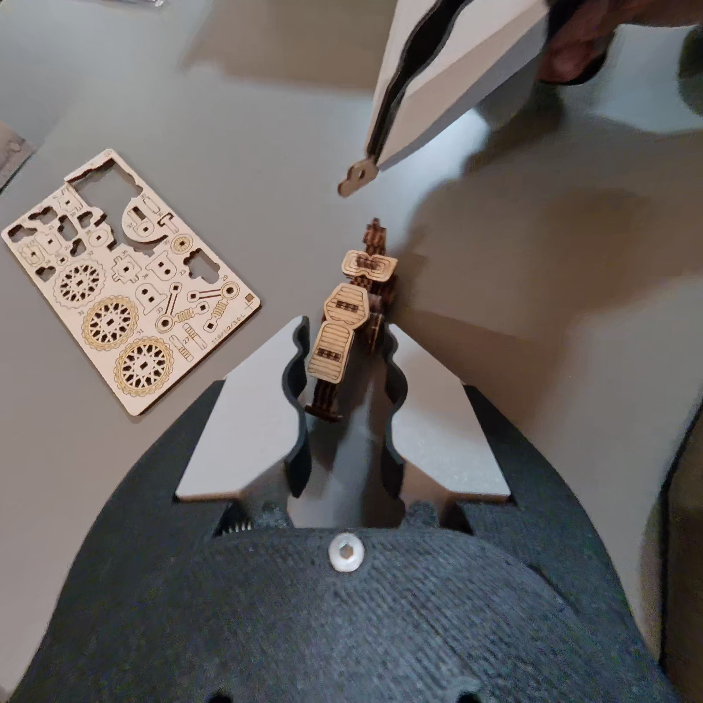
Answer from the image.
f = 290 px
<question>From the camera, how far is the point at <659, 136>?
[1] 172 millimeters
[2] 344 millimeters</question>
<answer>1</answer>
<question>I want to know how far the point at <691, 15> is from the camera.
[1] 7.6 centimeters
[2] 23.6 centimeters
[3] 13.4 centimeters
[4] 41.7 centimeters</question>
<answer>3</answer>
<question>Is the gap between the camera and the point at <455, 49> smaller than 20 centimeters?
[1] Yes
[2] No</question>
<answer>1</answer>
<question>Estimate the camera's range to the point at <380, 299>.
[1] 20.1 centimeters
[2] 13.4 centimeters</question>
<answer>2</answer>
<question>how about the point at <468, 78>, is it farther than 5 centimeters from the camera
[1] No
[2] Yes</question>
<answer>2</answer>
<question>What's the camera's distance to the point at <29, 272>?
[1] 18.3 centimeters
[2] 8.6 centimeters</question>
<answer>1</answer>
